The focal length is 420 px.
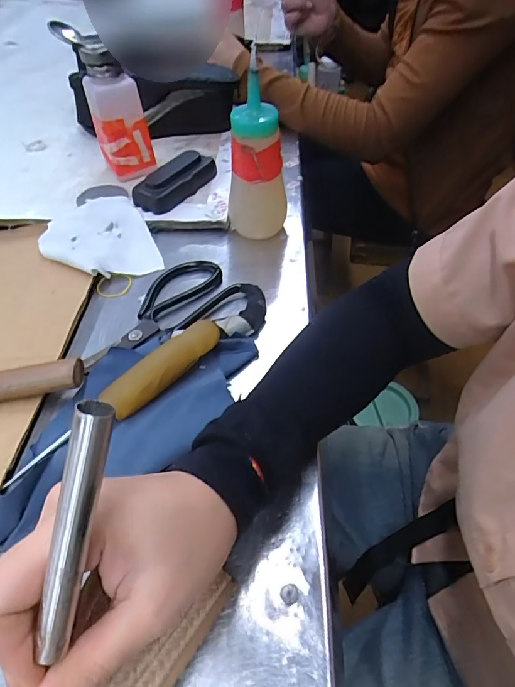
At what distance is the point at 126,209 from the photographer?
1.582 feet

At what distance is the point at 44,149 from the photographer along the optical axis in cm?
57.8

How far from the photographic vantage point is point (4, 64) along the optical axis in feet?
2.638

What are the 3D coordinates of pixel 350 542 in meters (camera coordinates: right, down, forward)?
(0.100, 0.213, 0.448)

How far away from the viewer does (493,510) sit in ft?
0.834

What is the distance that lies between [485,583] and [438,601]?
0.366ft

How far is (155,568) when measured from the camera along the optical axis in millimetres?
169

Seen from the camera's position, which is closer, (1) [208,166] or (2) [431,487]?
(2) [431,487]

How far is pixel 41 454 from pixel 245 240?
298 millimetres

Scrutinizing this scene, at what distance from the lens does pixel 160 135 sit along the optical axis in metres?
0.588

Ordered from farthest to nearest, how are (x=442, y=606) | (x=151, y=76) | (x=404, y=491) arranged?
(x=151, y=76) → (x=404, y=491) → (x=442, y=606)

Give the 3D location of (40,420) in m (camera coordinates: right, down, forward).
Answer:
(-0.167, 0.059, 0.321)

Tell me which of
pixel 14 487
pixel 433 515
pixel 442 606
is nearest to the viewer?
pixel 14 487

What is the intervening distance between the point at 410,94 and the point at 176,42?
400 mm

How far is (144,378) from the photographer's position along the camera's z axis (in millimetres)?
320

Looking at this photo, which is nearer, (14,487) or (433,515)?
(14,487)

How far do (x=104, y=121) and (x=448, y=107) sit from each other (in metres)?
0.476

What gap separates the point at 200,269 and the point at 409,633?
39.1cm

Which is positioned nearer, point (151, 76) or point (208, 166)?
point (208, 166)

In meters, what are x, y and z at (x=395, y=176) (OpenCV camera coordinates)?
(0.234, -0.283, 0.710)

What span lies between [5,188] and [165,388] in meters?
0.391

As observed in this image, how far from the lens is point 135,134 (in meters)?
0.489

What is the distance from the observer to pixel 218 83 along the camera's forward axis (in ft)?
1.783
